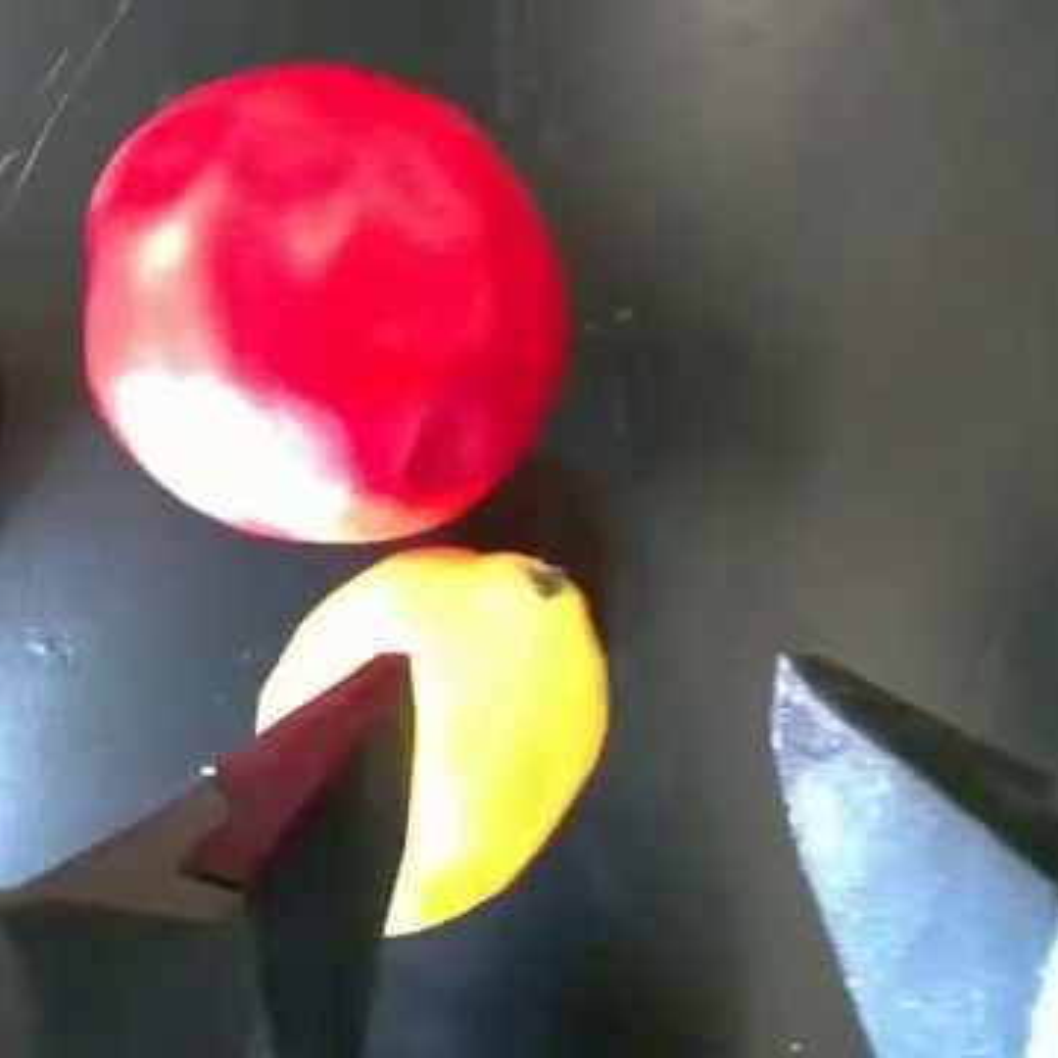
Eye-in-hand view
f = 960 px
Question: Tell me whether the red tomato @ x=327, y=318 is left or right of the yellow lemon in the image.
Answer: left

Question: The red tomato @ x=327, y=318 remains still. In the picture, must the yellow lemon travel down or up to get to it?
Answer: up

Question: Is the red tomato @ x=327, y=318 too wide to grasp if the fingers open to 8.2 cm?
Answer: no

